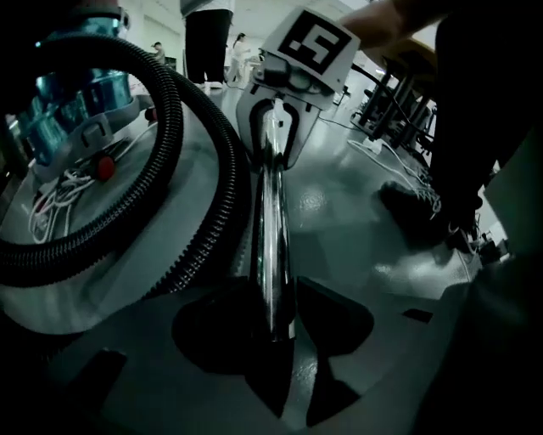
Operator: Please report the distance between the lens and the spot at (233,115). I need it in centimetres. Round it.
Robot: approx. 43 cm
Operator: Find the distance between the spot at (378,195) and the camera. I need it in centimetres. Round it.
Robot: approx. 26 cm
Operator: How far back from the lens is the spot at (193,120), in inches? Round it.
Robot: approx. 15 in
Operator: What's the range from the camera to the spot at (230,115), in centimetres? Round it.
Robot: approx. 43 cm
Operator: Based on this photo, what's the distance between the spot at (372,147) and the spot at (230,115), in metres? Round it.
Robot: approx. 0.67 m
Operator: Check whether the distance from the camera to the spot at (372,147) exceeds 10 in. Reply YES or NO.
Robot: YES
